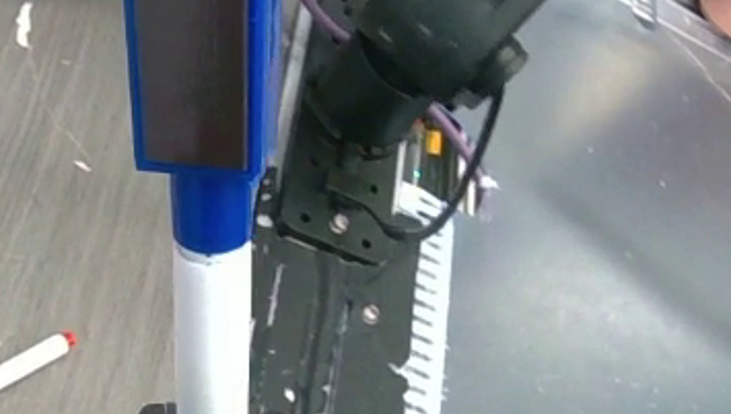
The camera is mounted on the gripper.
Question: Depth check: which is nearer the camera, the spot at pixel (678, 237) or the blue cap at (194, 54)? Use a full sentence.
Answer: In the depth comparison of the spot at pixel (678, 237) and the blue cap at (194, 54), the closer one is the blue cap at (194, 54).

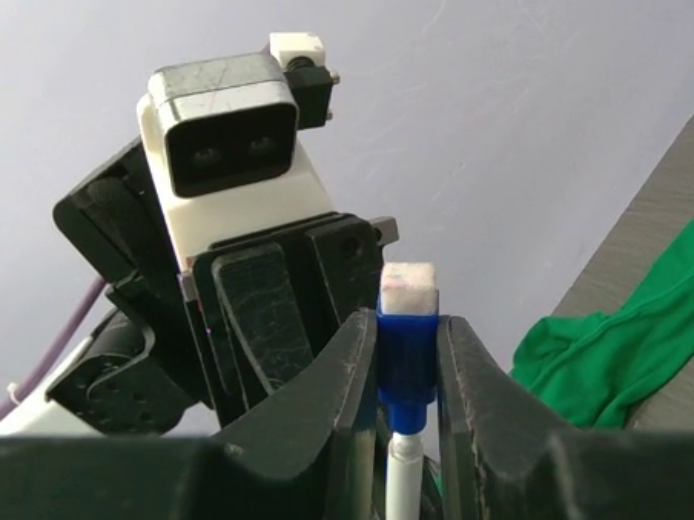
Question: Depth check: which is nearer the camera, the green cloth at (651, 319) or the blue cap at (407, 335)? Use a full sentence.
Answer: In the depth comparison of the green cloth at (651, 319) and the blue cap at (407, 335), the closer one is the blue cap.

